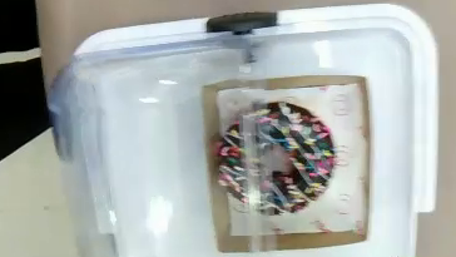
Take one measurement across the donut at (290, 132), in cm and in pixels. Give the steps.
Actual span ≈ 9.2 cm
Opposite edges: (236, 198), (317, 118)
Span in the image = sqrt((317 - 236)^2 + (198 - 118)^2) = 114 px
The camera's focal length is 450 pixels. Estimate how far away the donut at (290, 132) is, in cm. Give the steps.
Distance = focal length * actual span / span in the image = 450 * 9.2 / 114 = 36.3 cm
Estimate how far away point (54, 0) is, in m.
0.37
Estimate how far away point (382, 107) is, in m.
0.37
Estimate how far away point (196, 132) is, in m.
0.39
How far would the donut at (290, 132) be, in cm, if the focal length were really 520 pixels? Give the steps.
Distance = focal length * actual span / span in the image = 520 * 9.2 / 114 = 42.0 cm
